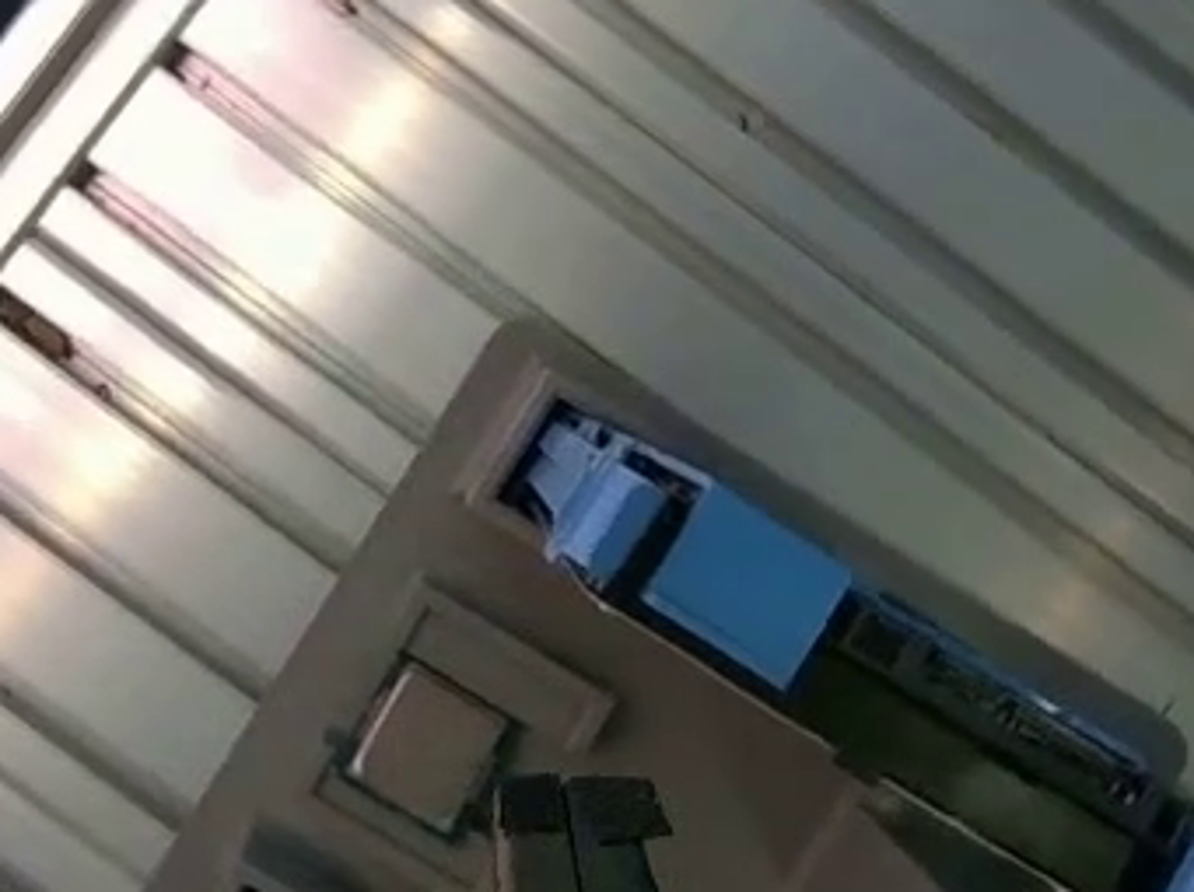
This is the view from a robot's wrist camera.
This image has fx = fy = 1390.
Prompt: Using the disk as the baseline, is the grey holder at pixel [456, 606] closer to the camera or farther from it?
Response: farther

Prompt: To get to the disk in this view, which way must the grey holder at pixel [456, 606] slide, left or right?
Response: right

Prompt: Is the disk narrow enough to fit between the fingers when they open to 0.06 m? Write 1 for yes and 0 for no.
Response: 1

